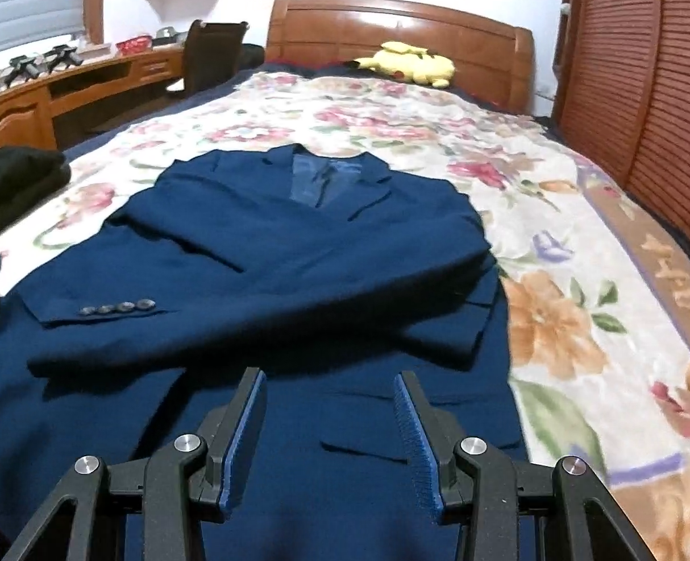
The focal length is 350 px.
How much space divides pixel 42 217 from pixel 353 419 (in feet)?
1.837

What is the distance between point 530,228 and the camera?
47.2 centimetres

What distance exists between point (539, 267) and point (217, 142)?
649 mm

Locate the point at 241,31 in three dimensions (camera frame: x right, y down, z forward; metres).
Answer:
(-0.477, -1.198, 1.312)

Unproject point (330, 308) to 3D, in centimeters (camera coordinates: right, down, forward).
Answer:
(-1.0, 1.9, 23.2)

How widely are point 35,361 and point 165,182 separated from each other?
332 mm

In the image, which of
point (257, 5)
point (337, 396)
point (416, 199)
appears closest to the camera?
point (337, 396)

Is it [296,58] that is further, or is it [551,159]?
[296,58]

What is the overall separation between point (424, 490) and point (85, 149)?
0.989 meters

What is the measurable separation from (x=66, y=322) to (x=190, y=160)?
0.416m

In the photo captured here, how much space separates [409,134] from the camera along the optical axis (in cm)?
84.3

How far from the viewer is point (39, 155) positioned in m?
0.394

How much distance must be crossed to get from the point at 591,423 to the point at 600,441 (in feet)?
0.064

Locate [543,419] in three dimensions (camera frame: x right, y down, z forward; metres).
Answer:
(0.148, 0.102, 0.215)

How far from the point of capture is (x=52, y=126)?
0.905 metres

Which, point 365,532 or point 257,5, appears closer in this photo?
point 365,532

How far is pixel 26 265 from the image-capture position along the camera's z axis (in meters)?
0.303

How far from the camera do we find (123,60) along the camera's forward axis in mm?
1153

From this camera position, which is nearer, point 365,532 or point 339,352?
point 365,532

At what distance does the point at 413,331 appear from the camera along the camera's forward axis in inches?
10.18

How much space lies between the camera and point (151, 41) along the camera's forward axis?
147.1 cm

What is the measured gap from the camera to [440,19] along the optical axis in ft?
4.695

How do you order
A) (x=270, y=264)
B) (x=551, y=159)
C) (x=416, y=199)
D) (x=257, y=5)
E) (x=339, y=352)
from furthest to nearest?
(x=257, y=5), (x=551, y=159), (x=416, y=199), (x=270, y=264), (x=339, y=352)
